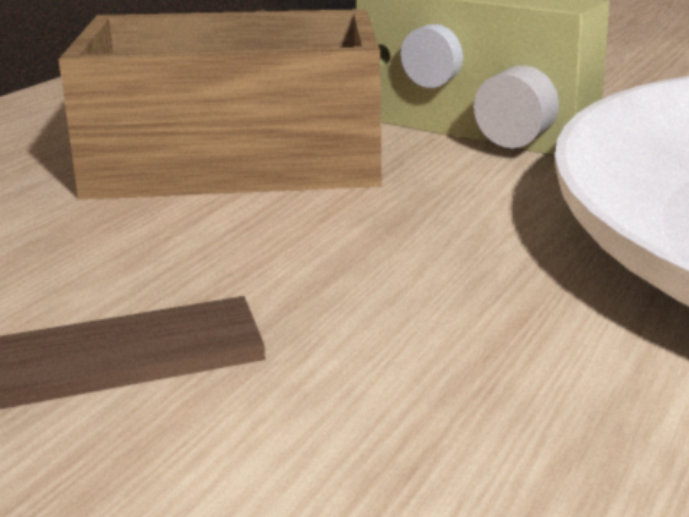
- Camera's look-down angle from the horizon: 26°
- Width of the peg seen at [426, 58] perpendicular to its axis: 2.1 cm
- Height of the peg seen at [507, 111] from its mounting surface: 1.4 cm
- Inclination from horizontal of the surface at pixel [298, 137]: 90°
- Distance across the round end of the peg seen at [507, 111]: 2.5 cm
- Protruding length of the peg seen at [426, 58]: 0.7 cm
